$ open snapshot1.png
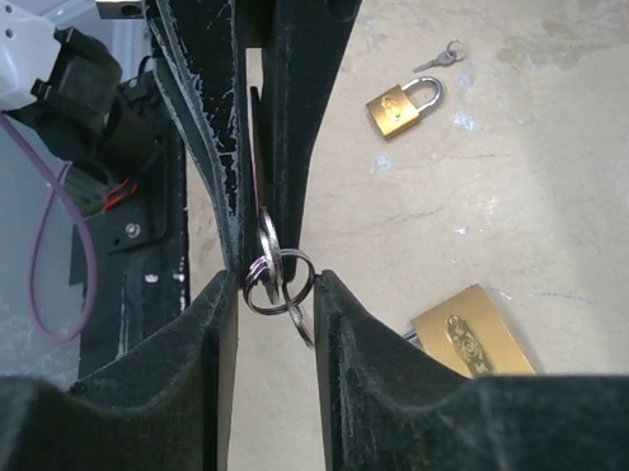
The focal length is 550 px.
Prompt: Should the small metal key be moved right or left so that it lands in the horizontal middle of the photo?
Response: left

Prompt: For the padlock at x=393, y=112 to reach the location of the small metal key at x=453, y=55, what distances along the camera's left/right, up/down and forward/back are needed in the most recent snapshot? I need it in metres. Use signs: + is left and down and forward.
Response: -0.049, -0.047, 0.005

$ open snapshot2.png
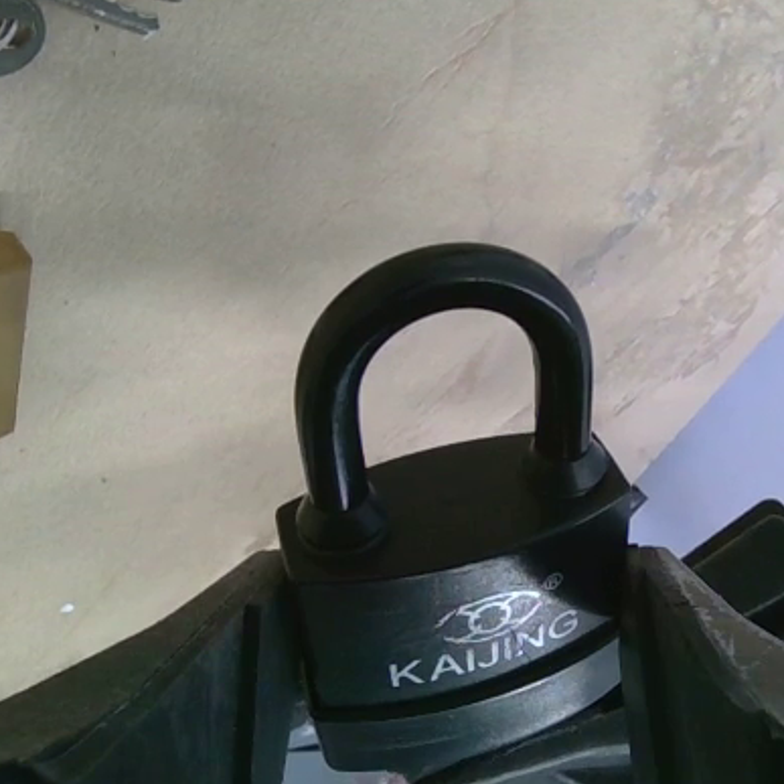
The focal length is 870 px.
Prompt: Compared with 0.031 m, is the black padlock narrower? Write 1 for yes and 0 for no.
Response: 0

